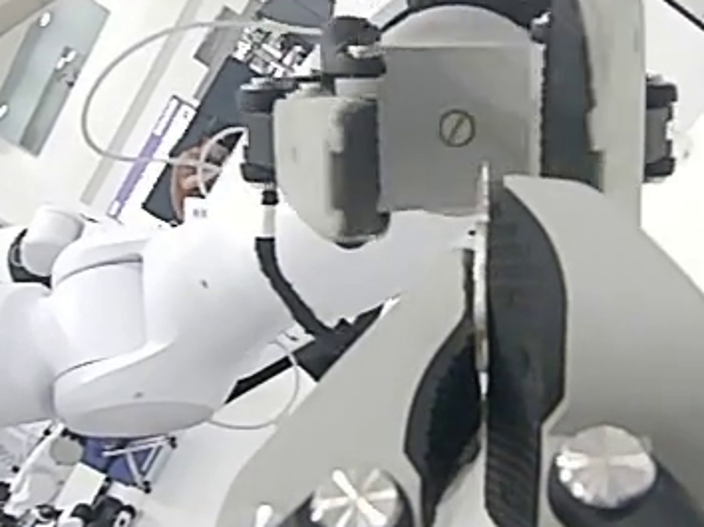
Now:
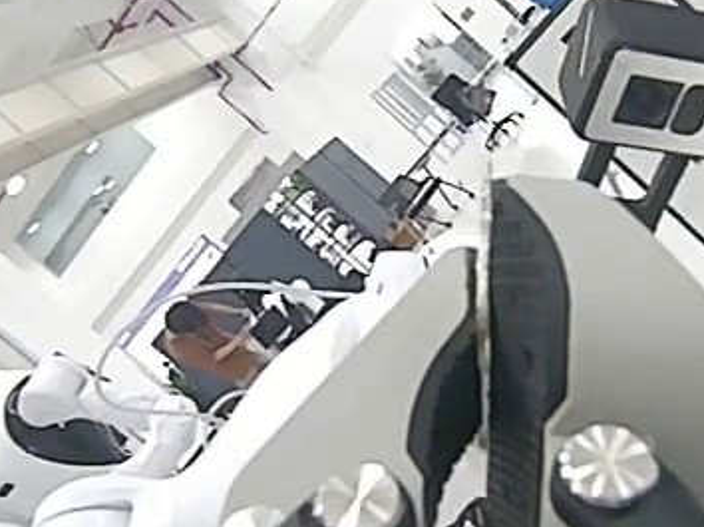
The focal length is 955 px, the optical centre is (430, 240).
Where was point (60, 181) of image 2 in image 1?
[19, 59]
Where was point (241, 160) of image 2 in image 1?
[200, 12]
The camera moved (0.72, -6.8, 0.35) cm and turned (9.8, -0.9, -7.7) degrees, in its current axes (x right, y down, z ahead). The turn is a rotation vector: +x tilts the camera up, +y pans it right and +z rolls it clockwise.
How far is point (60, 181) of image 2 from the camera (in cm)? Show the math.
In image 1: (19, 59)
Lens distortion: too large to triangulate
Depth by eye: about 618.3 cm
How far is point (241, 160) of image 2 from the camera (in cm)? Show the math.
In image 1: (200, 12)
Lens distortion: small
Corrected for the turn = (200, 12) rotated by (-9.8, 0.9, 7.7) degrees = (243, 153)
Shift in y = 153 - 160 = -7 px, too small to triangulate
Depth by eye: about 627.1 cm
